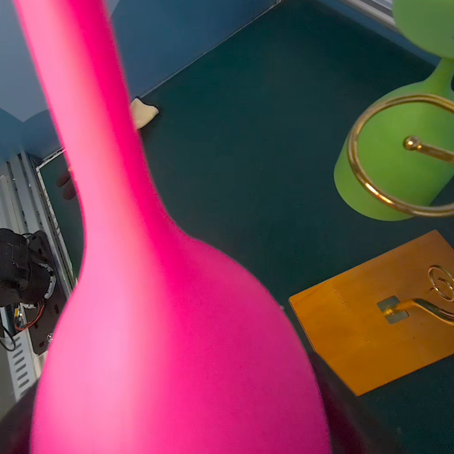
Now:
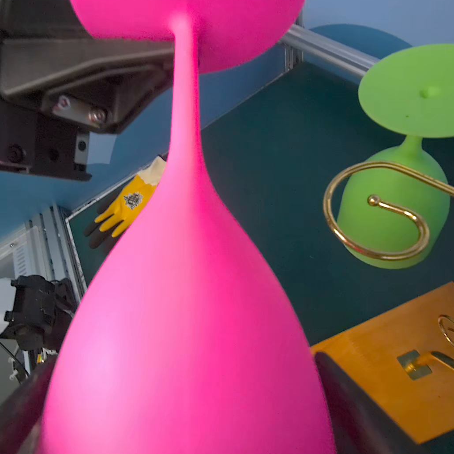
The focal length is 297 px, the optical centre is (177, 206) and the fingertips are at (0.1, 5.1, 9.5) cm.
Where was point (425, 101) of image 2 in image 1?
out of view
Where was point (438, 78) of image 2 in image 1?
out of view
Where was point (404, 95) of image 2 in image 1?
[451, 10]
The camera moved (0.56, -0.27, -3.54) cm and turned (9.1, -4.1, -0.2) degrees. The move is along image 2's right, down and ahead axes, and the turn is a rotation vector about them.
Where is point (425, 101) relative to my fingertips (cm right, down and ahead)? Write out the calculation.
Match in image 1: out of view, so can't triangulate
Depth ~ 18.1 cm
Right of the camera ~ 15.2 cm
Down from the camera ~ -5.9 cm
From the fingertips = (right, down, depth) - fingertips = (15.2, -5.9, 18.1) - (0.1, 5.1, 9.5) = (15.1, -11.0, 8.6) cm
Would the fingertips close on that exact spot? no
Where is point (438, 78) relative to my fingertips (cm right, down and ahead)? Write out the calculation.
Match in image 1: out of view, so can't triangulate
Depth ~ 18.6 cm
Right of the camera ~ 16.4 cm
Down from the camera ~ -7.5 cm
From the fingertips = (right, down, depth) - fingertips = (16.4, -7.5, 18.6) - (0.1, 5.1, 9.5) = (16.3, -12.6, 9.1) cm
Would the fingertips close on that exact spot? no
